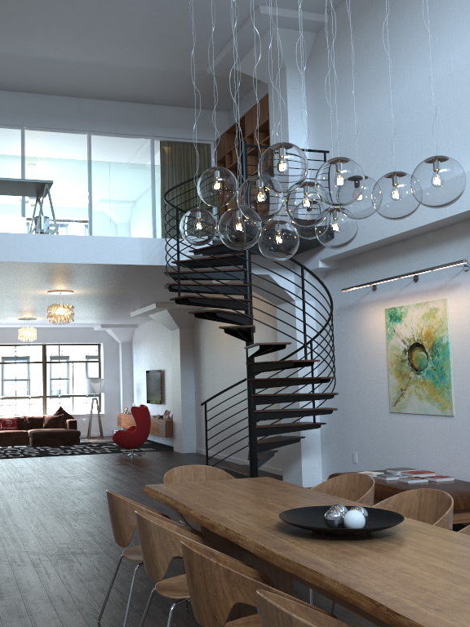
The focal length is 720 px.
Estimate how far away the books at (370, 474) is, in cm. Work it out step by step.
Endpoints: (359, 473), (384, 474)
Actual span ≈ 26.4 cm
Span in the image = √((384 − 359)² + (474 − 473)²) = 25 px
Depth = focal length × actual span / span in the image = 720 × 26.4 / 25 = 760.3 cm
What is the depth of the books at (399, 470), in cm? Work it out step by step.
Endpoints: (385, 470), (416, 468)
Actual span ≈ 32.6 cm
Span in the image = √((416 − 385)² + (470 − 468)²) = 31 px
Depth = focal length × actual span / span in the image = 720 × 32.6 / 31 = 757.2 cm
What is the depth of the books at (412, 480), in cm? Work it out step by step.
Endpoints: (399, 481), (428, 480)
Actual span ≈ 28.1 cm
Span in the image = √((428 − 399)² + (481 − 480)²) = 29 px
Depth = focal length × actual span / span in the image = 720 × 28.1 / 29 = 697.7 cm
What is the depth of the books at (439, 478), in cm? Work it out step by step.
Endpoints: (427, 478), (454, 478)
Actual span ≈ 27.2 cm
Span in the image = 454 − 427 = 27 px
Depth = focal length × actual span / span in the image = 720 × 27.2 / 27 = 725.3 cm
